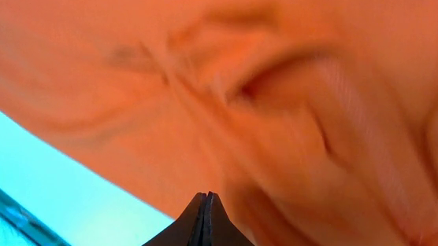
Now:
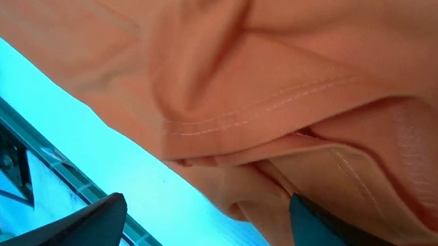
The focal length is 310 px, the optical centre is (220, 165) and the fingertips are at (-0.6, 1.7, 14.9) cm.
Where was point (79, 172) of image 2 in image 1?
[49, 231]
